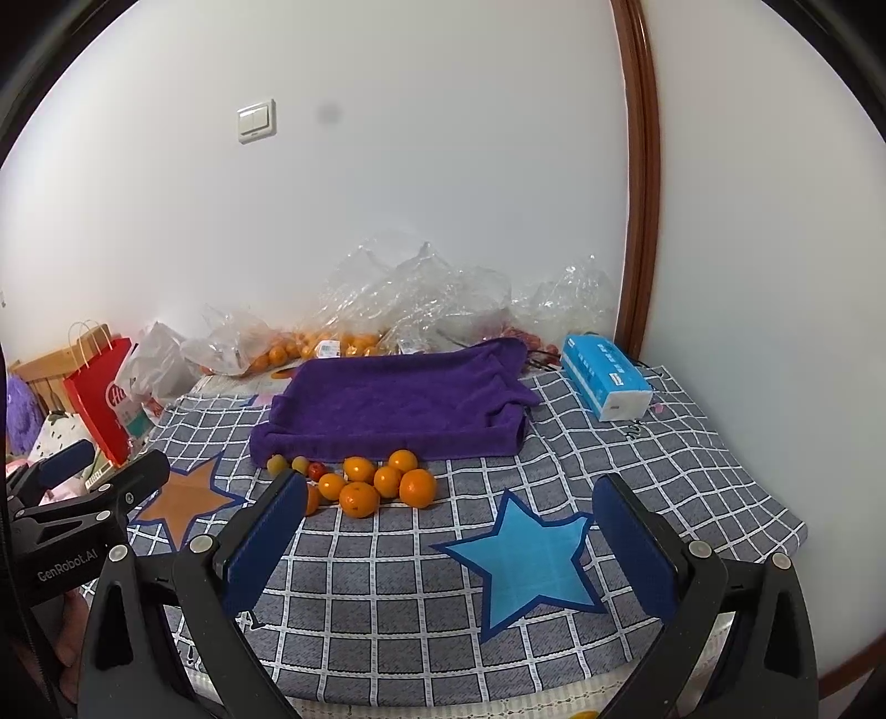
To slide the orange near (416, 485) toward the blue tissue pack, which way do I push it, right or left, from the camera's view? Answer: right
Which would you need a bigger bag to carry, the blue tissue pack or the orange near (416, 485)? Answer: the blue tissue pack
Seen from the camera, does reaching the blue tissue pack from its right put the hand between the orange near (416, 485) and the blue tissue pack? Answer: no
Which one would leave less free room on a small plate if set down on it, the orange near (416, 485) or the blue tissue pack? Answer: the blue tissue pack
